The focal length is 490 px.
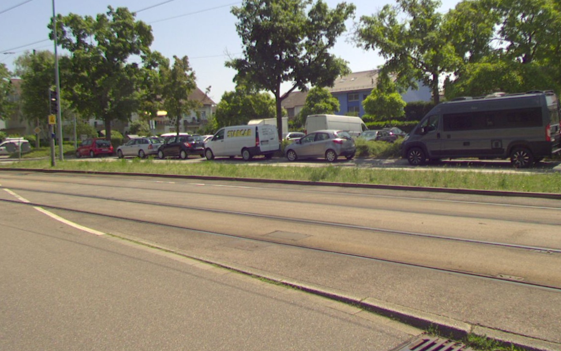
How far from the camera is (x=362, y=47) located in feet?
75.1

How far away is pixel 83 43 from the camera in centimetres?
4254

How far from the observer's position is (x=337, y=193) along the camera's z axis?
11.5 m

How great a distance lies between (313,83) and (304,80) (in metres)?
0.58

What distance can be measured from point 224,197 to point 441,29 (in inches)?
527

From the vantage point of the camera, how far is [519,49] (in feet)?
140

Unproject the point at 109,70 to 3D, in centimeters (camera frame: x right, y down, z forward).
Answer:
(-1361, -816, 3901)

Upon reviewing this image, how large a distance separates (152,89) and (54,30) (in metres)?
8.93

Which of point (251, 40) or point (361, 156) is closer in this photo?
point (361, 156)

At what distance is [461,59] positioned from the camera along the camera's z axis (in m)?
21.9

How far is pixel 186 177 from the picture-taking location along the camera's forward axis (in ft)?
54.3

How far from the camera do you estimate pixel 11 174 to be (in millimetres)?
23821

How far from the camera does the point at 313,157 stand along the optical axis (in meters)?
23.8

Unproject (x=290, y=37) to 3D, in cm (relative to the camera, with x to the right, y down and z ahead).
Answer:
(65, -812, 2900)

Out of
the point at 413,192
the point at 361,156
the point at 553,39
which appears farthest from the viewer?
the point at 553,39

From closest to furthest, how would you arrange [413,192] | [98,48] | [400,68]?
[413,192], [400,68], [98,48]

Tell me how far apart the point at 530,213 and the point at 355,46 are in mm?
18662

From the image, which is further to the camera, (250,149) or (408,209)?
(250,149)

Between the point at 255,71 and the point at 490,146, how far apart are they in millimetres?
15035

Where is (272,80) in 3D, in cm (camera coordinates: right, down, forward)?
(-42, -533, 2779)

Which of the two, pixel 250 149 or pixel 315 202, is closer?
pixel 315 202

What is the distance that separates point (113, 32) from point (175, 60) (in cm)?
1083

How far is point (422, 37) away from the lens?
774 inches
